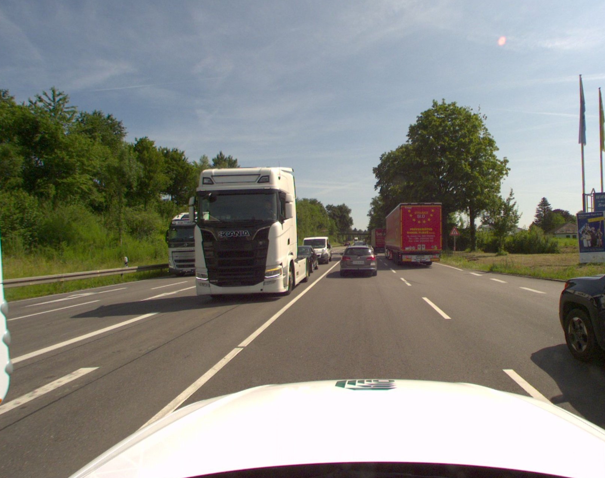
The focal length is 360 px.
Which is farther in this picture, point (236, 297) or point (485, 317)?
point (236, 297)

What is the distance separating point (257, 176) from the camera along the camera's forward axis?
10.3m

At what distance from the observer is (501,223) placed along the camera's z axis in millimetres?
30995

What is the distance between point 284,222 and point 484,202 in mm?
32237

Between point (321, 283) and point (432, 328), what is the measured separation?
26.2ft

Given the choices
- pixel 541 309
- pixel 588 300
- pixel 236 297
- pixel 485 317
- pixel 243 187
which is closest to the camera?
pixel 588 300

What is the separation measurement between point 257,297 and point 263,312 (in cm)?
252

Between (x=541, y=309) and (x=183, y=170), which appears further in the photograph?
(x=183, y=170)

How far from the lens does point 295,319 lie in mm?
7565

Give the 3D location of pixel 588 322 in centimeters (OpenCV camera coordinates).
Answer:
(353, 102, 398)

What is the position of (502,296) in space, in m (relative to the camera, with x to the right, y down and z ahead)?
(5.66, 1.62, 9.53)

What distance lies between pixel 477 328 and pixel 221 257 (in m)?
6.78

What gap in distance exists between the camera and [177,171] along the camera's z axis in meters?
56.2

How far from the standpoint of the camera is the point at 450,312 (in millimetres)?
7557

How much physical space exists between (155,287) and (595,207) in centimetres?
2415

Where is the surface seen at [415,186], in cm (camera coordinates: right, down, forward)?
(1269, -584, 3928)

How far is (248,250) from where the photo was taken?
32.8ft

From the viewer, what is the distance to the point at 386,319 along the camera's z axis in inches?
283

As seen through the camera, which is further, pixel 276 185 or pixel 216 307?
pixel 276 185

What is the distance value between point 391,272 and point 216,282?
1105 centimetres

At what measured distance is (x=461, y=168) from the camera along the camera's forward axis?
32.9m

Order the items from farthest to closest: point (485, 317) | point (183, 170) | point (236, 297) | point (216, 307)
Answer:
1. point (183, 170)
2. point (236, 297)
3. point (216, 307)
4. point (485, 317)

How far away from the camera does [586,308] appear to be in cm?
405
